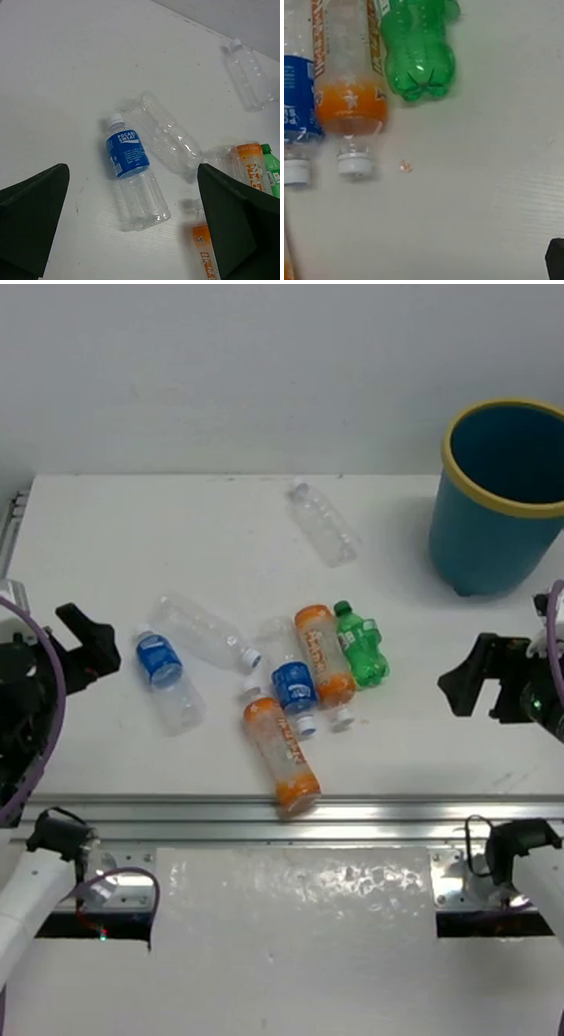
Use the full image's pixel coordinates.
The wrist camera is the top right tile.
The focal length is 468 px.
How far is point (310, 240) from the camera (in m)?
0.45
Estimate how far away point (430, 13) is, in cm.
38.4
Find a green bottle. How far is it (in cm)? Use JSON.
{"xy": [416, 12], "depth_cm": 38.2}
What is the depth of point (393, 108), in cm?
43.6
